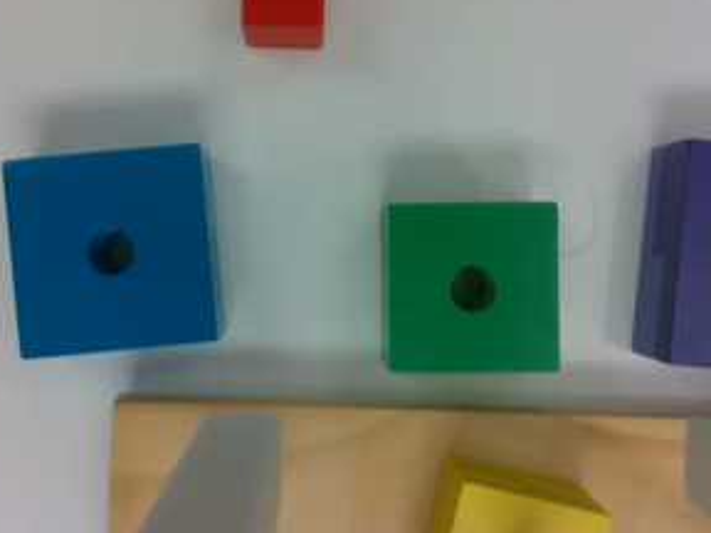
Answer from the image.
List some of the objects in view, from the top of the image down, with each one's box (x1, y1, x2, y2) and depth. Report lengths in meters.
1. purple block: [632, 141, 711, 368], 0.271 m
2. blue square block: [2, 143, 222, 358], 0.289 m
3. green square block: [385, 202, 560, 373], 0.292 m

